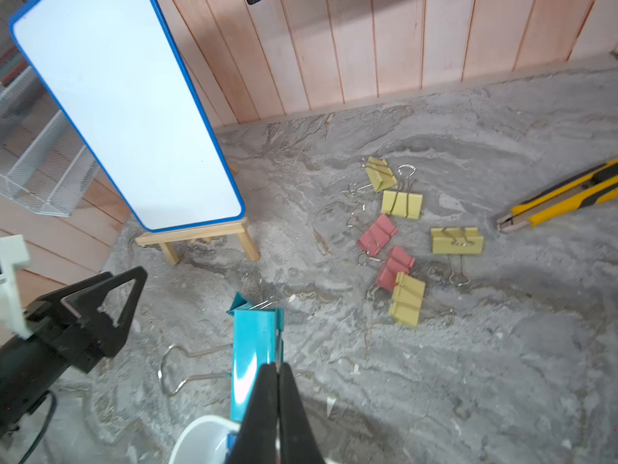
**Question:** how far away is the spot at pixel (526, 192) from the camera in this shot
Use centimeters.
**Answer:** Approximately 36.8 centimeters.

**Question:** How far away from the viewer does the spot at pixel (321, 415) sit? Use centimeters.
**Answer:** Approximately 7.0 centimeters.

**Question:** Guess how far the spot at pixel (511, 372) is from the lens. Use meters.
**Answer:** Approximately 0.290 meters.

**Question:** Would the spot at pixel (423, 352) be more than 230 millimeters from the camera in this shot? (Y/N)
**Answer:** Y.

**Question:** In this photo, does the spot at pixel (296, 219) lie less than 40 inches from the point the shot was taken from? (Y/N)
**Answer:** Y.

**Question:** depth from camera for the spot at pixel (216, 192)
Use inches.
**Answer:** Approximately 14.9 inches.

